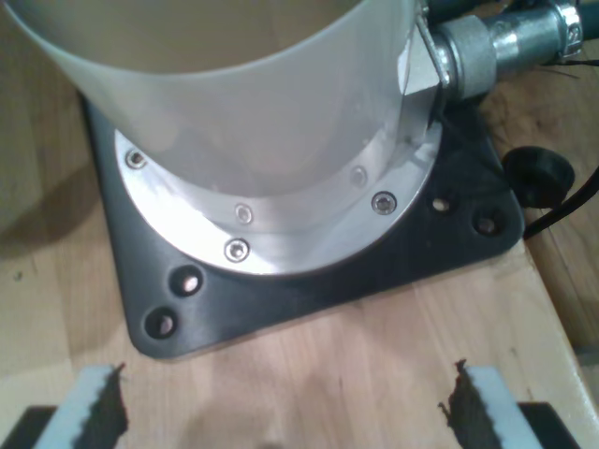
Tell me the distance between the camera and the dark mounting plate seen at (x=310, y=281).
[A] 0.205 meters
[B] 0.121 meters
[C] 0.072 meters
[A]

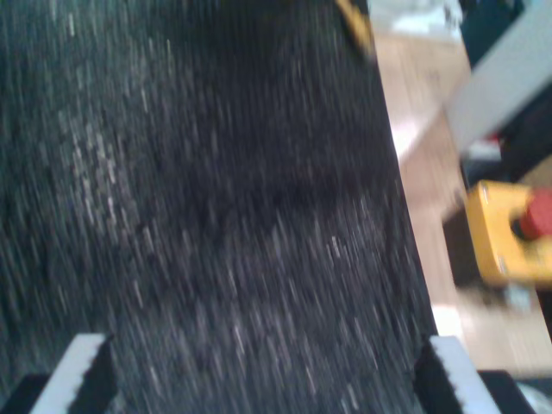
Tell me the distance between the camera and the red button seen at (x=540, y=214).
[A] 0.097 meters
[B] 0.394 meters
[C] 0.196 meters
[B]

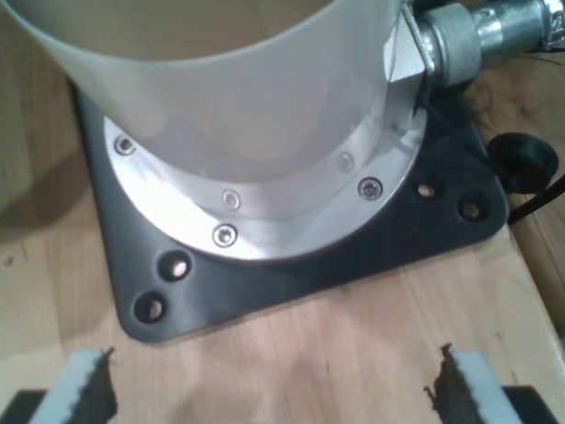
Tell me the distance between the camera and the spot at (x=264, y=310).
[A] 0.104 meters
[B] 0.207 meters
[B]

